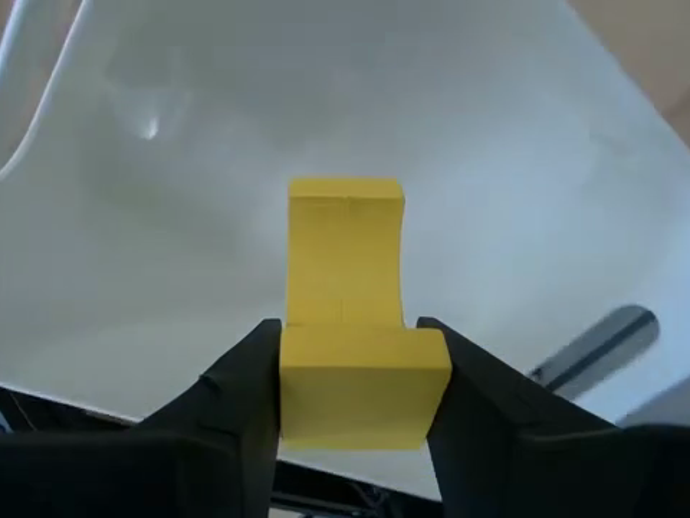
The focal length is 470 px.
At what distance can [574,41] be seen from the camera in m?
0.168

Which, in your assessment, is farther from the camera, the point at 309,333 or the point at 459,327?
the point at 459,327

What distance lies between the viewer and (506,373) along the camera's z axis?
0.081 m

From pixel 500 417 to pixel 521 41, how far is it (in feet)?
0.463

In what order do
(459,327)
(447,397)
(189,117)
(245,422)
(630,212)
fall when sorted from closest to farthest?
(245,422) < (447,397) < (189,117) < (630,212) < (459,327)

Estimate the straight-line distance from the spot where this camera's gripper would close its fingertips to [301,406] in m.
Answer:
0.025

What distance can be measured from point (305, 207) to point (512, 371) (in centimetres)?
6.3

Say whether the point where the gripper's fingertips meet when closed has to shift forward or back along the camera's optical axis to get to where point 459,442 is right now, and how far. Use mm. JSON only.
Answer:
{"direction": "back", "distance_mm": 30}

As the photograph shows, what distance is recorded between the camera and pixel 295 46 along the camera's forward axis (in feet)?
0.485

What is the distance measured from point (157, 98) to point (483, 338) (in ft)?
0.533

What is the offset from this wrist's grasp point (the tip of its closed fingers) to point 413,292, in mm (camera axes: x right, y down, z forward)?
(30, -4, 110)

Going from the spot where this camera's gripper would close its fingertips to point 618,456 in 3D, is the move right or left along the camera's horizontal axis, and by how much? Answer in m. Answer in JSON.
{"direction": "right", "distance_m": 0.026}

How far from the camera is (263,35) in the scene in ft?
0.473

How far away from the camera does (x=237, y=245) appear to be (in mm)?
180

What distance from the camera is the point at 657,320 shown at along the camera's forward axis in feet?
0.536

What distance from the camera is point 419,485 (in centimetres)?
17.7

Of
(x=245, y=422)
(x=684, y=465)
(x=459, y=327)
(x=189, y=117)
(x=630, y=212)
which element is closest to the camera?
(x=684, y=465)

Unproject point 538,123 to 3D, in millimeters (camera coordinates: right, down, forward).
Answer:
(72, -51, 181)

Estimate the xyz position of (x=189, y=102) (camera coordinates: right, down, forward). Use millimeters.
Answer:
(-52, -52, 152)

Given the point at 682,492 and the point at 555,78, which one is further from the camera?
the point at 555,78

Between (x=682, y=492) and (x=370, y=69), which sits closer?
(x=682, y=492)

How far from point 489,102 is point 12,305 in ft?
0.538

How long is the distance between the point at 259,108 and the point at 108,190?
63 millimetres

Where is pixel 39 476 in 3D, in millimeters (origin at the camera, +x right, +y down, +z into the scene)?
(-23, 17, 33)

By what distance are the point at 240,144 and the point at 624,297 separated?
148 millimetres

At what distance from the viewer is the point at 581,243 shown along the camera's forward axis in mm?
192

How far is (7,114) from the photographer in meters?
0.142
